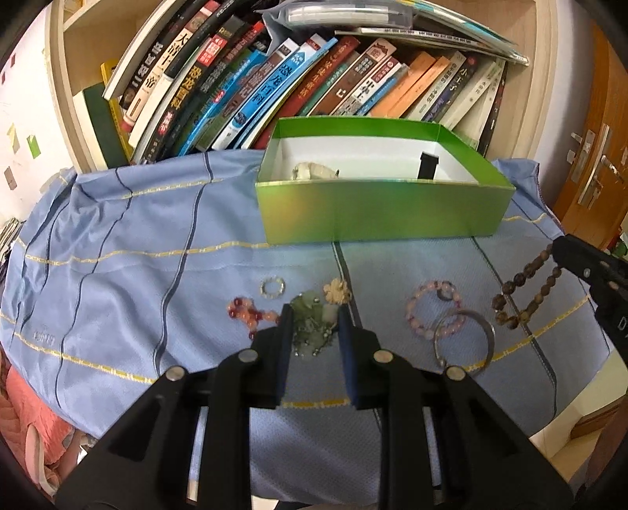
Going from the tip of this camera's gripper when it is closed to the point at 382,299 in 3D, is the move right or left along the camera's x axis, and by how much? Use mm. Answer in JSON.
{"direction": "right", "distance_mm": 59}

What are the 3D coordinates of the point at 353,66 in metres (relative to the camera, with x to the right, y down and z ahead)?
(0.058, -0.267, 0.273)

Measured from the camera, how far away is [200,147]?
14.25 inches

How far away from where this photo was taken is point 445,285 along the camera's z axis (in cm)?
20.3

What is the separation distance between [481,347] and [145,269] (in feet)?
1.119

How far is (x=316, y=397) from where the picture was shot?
0.144 m

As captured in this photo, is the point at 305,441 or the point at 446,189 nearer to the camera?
the point at 305,441

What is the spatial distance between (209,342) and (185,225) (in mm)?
168

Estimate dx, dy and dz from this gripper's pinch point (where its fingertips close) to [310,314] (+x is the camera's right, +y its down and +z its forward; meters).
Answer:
(-0.002, -0.001, -0.007)

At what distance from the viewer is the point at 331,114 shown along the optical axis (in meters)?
0.332

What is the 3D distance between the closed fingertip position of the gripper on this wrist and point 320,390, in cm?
6.6

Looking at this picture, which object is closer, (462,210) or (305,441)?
(305,441)

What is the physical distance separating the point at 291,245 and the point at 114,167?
15.00 inches

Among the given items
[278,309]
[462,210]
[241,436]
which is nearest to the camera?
[241,436]

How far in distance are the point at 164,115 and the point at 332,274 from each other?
1.020 feet

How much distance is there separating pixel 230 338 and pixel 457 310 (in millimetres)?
195

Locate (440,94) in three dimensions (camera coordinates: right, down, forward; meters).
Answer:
(0.211, -0.260, 0.302)

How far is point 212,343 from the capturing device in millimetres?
169

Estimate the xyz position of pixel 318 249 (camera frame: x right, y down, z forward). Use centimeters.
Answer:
(0.4, -0.1, 23.9)

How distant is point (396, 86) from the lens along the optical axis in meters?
0.295

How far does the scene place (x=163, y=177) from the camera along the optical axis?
0.329m

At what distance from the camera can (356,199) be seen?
0.203 meters

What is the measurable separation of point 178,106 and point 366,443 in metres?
0.409

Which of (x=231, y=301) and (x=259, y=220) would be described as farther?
(x=259, y=220)

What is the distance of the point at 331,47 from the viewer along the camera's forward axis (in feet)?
0.814

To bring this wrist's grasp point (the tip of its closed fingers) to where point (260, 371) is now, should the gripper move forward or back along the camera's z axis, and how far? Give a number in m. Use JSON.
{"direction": "back", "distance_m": 0.058}

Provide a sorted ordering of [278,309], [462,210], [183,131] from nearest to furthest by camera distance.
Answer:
1. [278,309]
2. [462,210]
3. [183,131]
